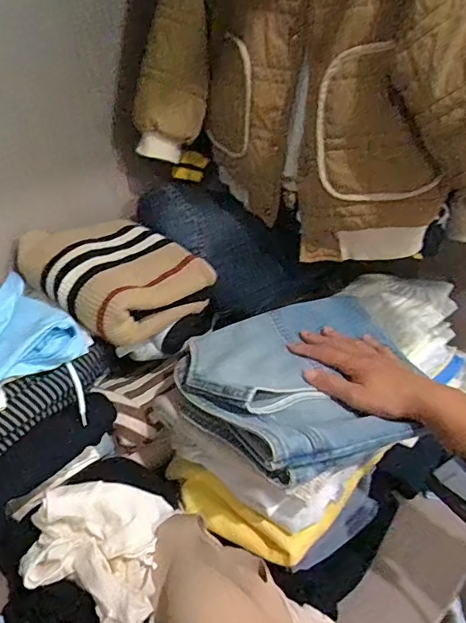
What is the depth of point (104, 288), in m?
0.58
